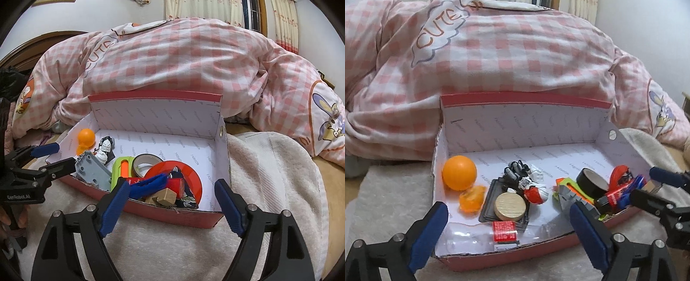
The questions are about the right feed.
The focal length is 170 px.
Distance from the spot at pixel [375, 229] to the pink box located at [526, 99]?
24.9 cm.
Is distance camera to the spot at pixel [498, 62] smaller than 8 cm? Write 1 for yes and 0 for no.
0
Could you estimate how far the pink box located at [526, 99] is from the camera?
21.3 cm.
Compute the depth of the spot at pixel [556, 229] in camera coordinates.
15.0 cm.
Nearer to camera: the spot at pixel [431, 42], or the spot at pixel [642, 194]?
The spot at pixel [642, 194].
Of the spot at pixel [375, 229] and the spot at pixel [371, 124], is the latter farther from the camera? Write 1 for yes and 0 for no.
1
